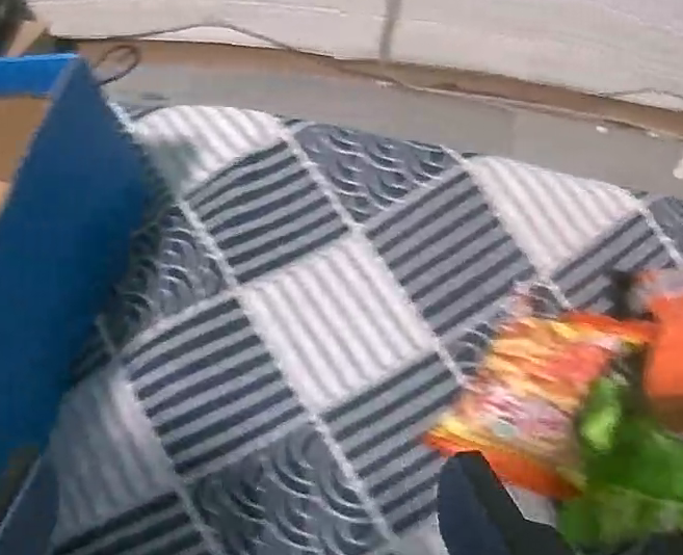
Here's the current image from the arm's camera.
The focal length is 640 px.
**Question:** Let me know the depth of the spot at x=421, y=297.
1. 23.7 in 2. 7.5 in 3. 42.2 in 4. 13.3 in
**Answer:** 4

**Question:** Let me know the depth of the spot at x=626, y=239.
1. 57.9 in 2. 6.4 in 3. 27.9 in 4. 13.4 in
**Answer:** 4

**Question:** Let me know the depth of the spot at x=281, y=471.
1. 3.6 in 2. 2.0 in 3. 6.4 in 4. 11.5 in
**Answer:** 4

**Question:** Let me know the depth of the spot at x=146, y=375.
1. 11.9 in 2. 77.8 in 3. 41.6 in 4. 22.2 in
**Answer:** 1

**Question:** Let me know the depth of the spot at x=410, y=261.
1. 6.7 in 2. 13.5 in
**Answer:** 2

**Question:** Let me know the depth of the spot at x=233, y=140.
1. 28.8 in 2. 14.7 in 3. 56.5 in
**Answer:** 2

